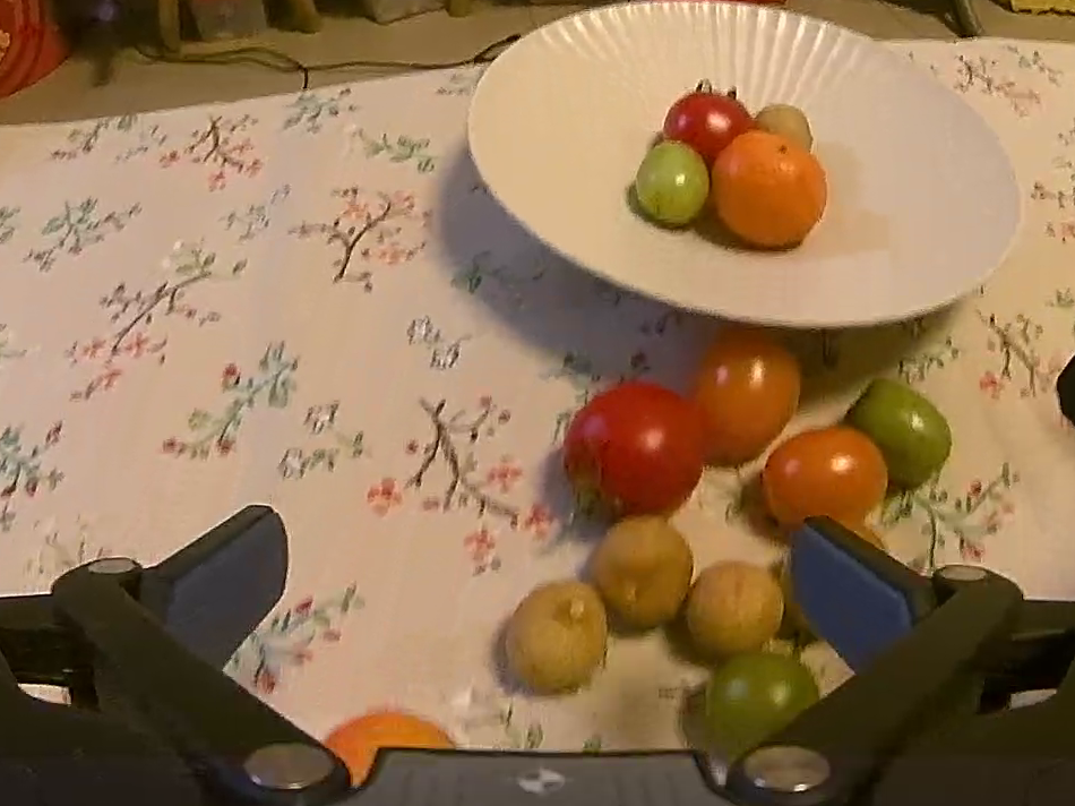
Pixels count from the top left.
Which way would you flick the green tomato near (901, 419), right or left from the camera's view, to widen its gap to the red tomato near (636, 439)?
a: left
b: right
b
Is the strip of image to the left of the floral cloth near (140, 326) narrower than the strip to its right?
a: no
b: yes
b
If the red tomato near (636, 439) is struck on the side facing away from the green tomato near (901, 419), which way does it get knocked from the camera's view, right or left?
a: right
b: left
a
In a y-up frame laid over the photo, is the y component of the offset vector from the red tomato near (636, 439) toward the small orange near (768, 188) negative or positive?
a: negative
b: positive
b
